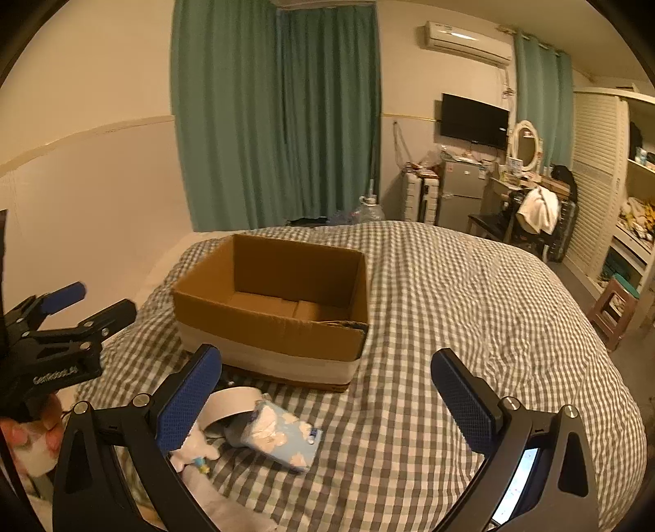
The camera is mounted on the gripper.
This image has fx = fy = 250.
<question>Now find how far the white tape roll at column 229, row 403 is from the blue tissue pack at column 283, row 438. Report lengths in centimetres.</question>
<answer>6.3 centimetres.</answer>
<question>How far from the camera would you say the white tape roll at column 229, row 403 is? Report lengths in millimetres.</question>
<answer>216 millimetres.</answer>
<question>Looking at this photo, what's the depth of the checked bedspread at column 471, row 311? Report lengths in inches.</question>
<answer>18.6 inches.</answer>
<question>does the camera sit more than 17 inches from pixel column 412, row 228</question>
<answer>Yes.</answer>
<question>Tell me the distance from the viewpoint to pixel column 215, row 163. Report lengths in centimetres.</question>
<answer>123.5 centimetres.</answer>
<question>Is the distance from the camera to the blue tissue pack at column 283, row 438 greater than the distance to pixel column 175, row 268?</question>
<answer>No.</answer>
